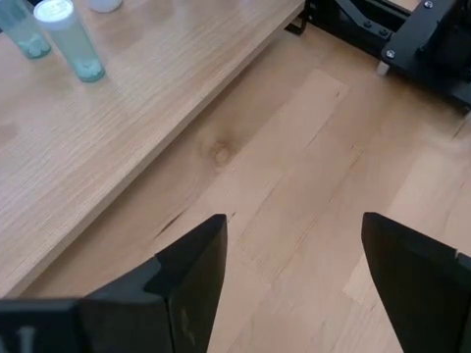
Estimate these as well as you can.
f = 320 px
**Compute the x-y correction (gripper frame, no approach) needed to point the gripper at the white cap at pixel [58, 16]. (Unit: centimetres)**
16.1 cm to the left, 8.3 cm up

**Is the gripper going to be short of the white cap at pixel [58, 16] even after moving 7 cm in the direction it points? (Y/N)**
Y

